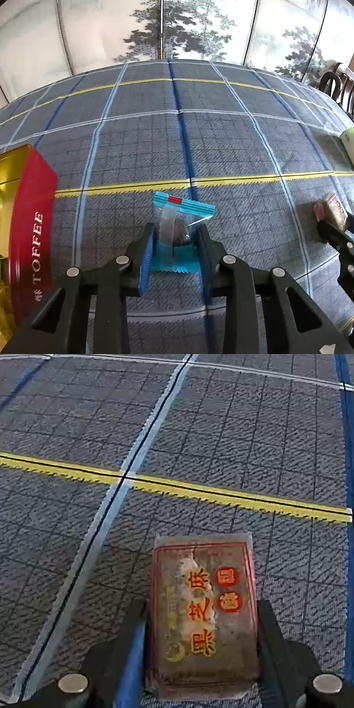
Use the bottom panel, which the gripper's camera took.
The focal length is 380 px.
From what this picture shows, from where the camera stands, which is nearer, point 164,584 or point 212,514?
point 164,584

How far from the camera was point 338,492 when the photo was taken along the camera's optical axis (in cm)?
16.1

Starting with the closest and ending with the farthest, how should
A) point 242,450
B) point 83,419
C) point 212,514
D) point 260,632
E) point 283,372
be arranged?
point 260,632
point 212,514
point 242,450
point 83,419
point 283,372

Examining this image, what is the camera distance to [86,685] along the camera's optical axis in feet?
0.25

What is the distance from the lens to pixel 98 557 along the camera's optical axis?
146mm

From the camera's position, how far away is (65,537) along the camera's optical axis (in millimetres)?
152

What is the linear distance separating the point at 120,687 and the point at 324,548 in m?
0.10

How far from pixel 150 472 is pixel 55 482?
45 mm

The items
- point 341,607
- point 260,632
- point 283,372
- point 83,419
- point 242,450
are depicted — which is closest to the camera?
point 260,632

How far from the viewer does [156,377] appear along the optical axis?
0.22 metres

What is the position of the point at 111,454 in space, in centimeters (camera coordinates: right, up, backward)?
(-3.2, 3.7, -18.1)

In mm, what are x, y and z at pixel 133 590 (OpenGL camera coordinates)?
(-16, -22, -137)

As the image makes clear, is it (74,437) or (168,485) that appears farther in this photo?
(74,437)

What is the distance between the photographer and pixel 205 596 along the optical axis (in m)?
0.11

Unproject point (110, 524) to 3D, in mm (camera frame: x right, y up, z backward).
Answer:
(-27, 2, -155)

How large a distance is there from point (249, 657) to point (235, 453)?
0.11 m

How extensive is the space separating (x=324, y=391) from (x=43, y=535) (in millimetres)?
179

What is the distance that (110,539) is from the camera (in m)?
0.15

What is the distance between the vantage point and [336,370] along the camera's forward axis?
0.744 feet

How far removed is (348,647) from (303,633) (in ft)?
0.06

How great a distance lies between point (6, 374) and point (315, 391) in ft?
0.70

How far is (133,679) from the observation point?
0.09 meters

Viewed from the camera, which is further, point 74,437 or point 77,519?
point 74,437
